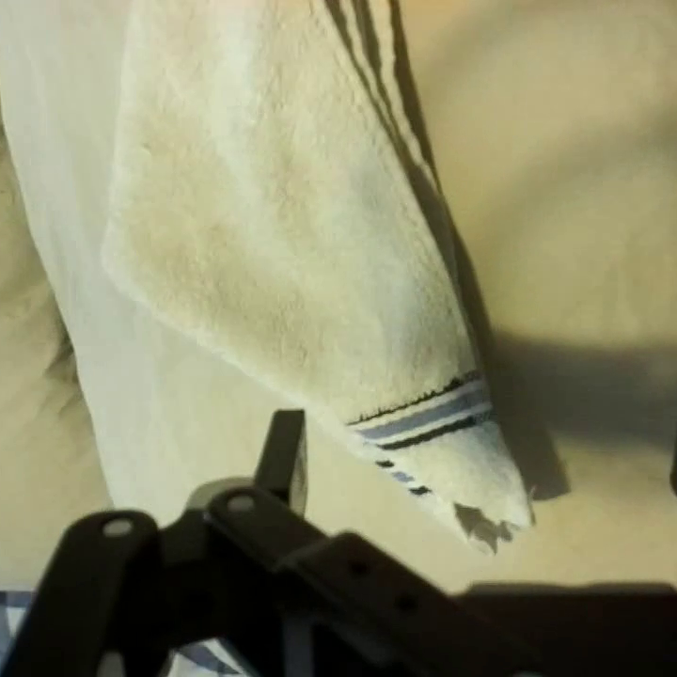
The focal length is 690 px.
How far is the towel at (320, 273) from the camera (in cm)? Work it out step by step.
Actual span ≈ 12.2 cm
Edge pixels: (160, 320), (450, 236)
Span in pixels = √((450 - 160)² + (320 - 236)²) = 302 px
Depth = focal length × actual span / span in pixels = 690 × 12.2 / 302 = 27.9 cm
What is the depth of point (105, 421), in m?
0.435
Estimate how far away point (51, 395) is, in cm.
51.5
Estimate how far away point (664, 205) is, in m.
0.226
